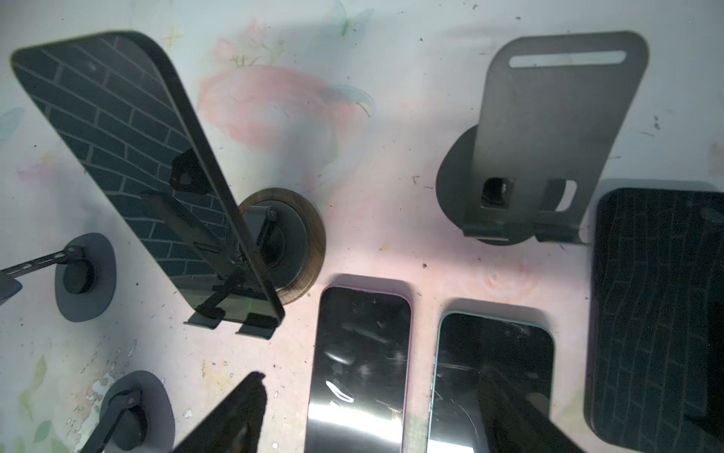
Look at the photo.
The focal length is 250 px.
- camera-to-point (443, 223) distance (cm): 19
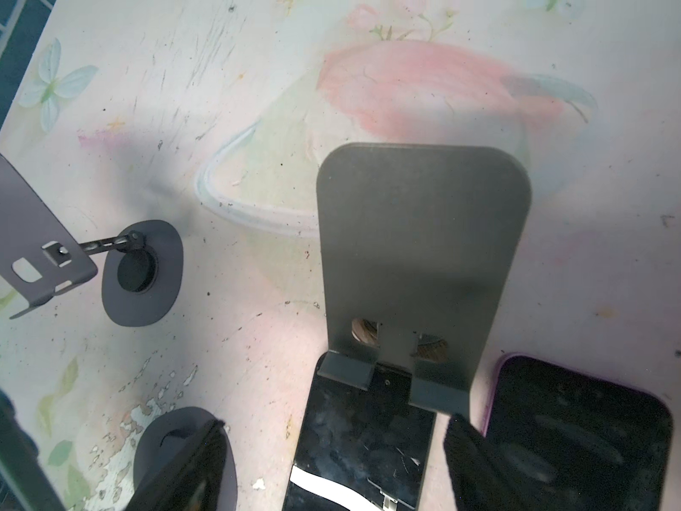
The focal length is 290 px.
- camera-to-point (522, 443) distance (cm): 14
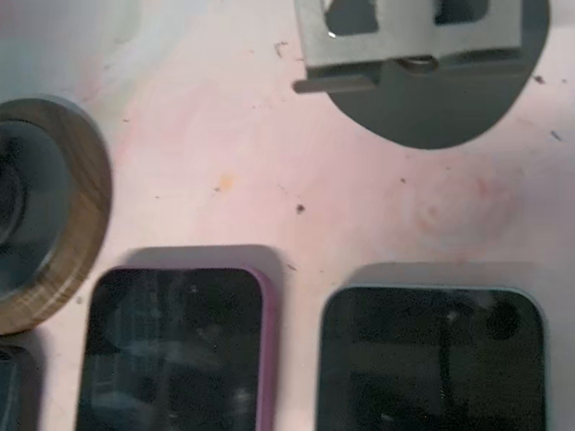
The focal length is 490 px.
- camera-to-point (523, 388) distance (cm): 13
